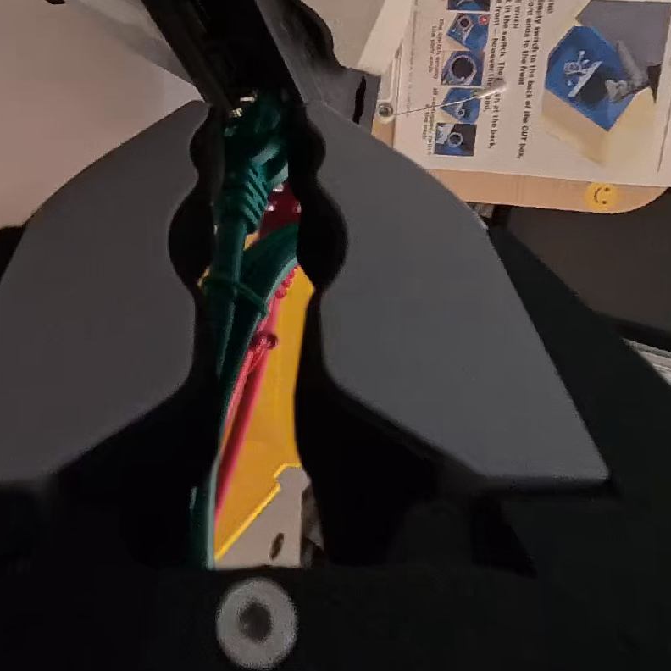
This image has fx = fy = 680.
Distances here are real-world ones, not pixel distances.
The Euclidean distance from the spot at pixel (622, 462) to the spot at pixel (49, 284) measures 6.6 cm.
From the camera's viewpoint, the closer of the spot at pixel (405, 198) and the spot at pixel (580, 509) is the spot at pixel (580, 509).
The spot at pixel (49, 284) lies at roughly 8.4 cm from the camera.
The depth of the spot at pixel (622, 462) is 7.4 cm.
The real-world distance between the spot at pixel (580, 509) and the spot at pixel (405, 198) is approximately 4.7 cm.
